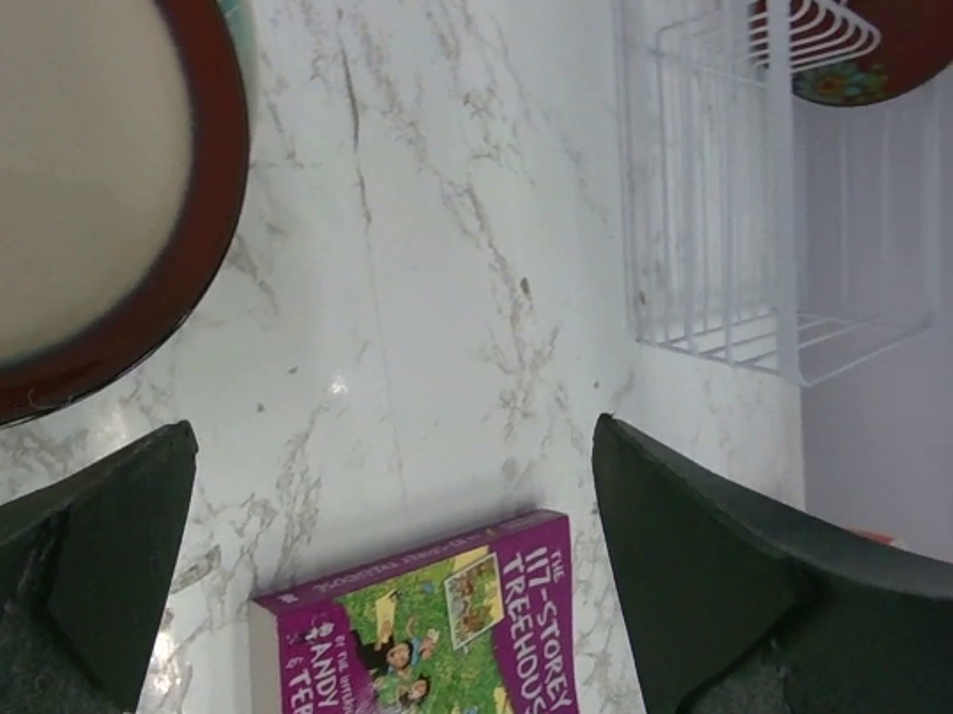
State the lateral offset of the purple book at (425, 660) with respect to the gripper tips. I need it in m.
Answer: right by 0.015 meters
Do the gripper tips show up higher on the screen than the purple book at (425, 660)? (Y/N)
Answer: Y
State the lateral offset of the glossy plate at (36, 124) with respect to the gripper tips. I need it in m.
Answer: left by 0.111 meters
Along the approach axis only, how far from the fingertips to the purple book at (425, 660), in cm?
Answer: 1.6 centimeters
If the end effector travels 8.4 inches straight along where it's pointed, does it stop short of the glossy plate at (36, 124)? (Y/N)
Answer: N
